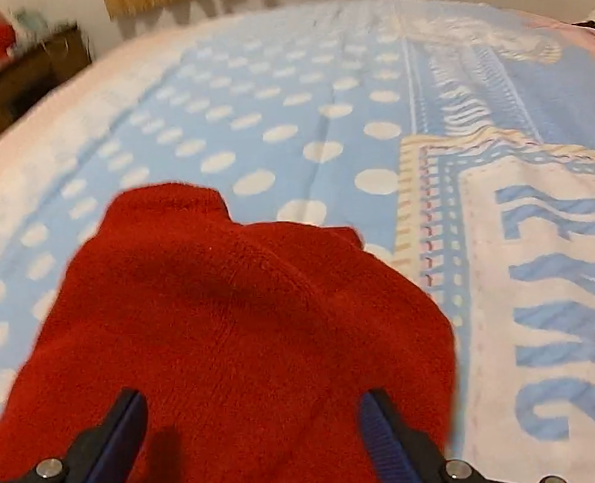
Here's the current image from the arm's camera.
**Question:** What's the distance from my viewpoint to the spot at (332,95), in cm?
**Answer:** 35.2

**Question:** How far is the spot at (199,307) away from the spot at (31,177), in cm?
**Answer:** 42.9

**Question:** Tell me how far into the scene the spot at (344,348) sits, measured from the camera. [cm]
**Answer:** 12.6

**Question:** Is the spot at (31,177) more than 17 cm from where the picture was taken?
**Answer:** Yes

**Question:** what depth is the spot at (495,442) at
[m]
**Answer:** 0.118

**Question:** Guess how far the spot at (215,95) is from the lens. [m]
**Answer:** 0.426

